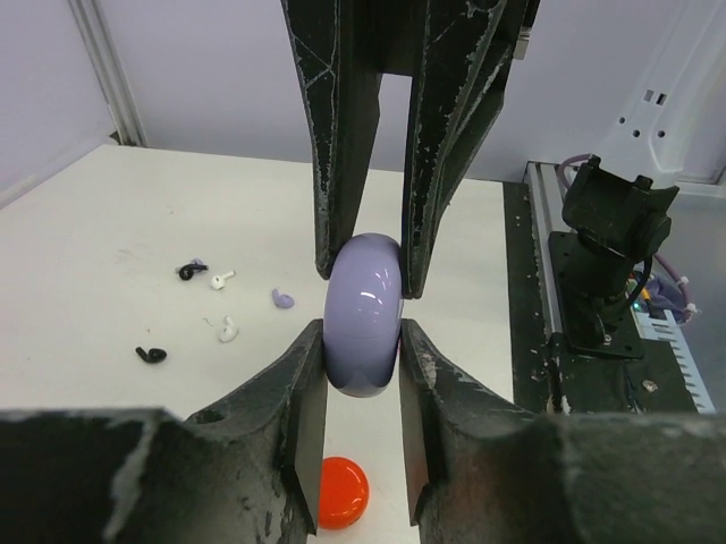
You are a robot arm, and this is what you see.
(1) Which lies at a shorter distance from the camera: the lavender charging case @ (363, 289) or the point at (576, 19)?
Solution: The lavender charging case @ (363, 289).
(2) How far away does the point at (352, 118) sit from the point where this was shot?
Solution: Approximately 12 centimeters.
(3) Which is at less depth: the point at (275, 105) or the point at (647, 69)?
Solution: The point at (647, 69).
